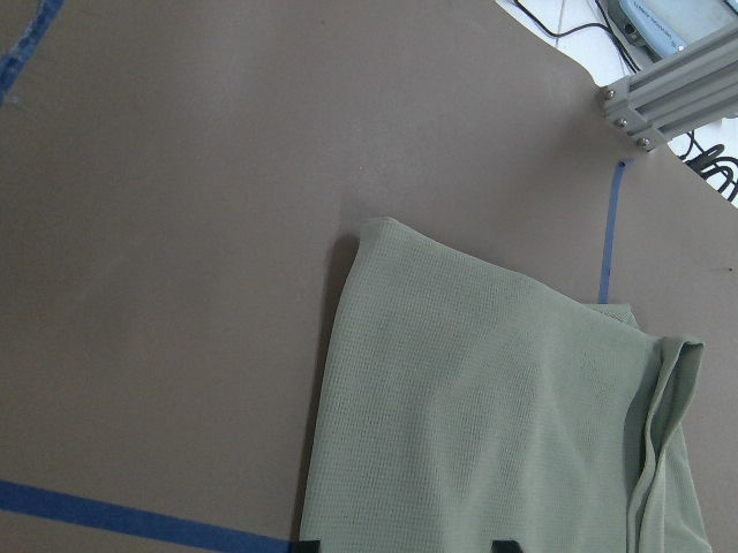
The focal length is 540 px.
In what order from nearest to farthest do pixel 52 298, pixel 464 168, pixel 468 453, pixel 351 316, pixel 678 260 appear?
1. pixel 52 298
2. pixel 351 316
3. pixel 468 453
4. pixel 464 168
5. pixel 678 260

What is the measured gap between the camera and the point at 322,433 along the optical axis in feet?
0.896

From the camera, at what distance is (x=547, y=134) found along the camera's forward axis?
1.377 ft

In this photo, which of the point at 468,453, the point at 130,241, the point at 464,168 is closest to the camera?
the point at 130,241

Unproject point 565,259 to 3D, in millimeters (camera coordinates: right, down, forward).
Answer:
(148, -15, 405)

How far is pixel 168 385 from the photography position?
0.794 ft

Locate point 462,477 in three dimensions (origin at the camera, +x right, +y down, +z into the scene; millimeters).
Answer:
(55, 116, 315)

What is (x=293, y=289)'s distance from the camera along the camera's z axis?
0.283m

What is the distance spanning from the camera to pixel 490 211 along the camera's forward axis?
1.220 ft

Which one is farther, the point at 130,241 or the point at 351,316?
the point at 351,316

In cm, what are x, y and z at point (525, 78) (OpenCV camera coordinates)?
(12.1, -15.7, 41.7)

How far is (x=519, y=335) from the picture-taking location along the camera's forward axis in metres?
0.363

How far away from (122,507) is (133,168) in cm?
15.0

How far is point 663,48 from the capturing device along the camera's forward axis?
70.3 cm

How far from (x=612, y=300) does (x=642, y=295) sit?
0.138 feet

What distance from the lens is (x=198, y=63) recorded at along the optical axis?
0.911 ft

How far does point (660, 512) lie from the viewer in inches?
15.87

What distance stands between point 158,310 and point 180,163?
0.074 metres

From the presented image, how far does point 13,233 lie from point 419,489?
0.768 feet

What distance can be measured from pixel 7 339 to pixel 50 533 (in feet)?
0.258

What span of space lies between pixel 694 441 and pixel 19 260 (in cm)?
49.8

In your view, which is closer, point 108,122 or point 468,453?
point 108,122

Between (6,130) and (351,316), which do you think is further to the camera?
(351,316)
